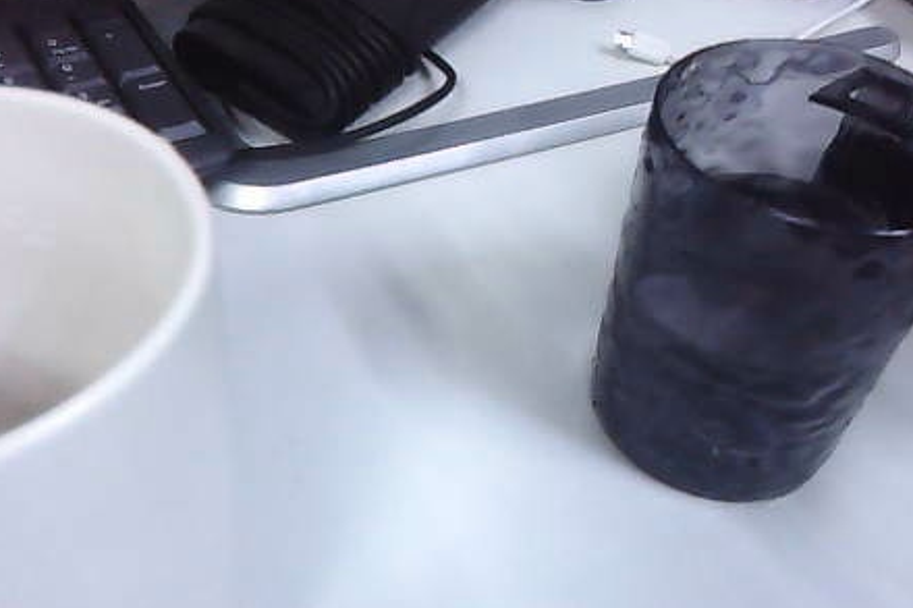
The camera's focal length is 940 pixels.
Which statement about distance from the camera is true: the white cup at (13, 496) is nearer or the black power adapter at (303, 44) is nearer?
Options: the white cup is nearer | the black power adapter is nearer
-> the white cup is nearer
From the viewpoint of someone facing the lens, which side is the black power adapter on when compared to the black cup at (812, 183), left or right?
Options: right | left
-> right
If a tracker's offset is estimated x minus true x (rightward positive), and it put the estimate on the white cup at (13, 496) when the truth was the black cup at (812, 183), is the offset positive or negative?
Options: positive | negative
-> negative
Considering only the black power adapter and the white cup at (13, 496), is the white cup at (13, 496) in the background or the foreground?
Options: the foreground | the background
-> the foreground
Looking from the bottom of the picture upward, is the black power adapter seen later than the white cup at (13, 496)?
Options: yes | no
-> yes
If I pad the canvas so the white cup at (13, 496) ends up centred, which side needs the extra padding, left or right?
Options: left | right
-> left
